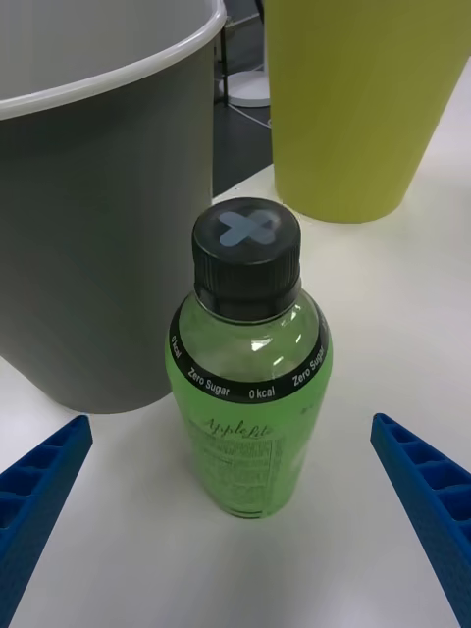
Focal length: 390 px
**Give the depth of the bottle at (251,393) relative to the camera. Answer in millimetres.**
~121 millimetres

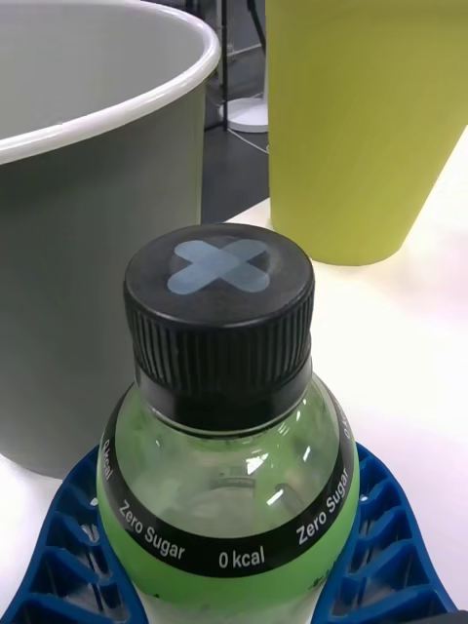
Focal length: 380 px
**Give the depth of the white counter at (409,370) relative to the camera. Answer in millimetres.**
~316 millimetres

